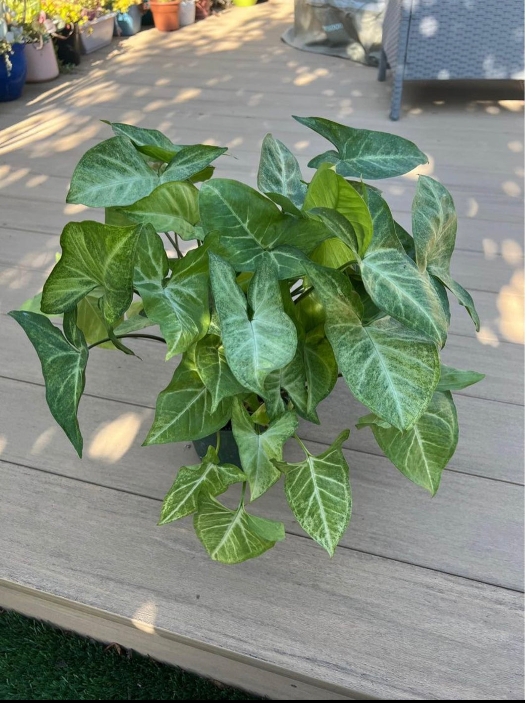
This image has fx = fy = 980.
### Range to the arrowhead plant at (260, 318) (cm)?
84 centimeters

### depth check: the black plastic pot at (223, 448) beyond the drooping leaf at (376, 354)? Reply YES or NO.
YES

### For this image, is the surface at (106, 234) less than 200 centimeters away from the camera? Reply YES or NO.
YES

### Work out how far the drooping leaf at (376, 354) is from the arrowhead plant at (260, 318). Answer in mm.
105 millimeters

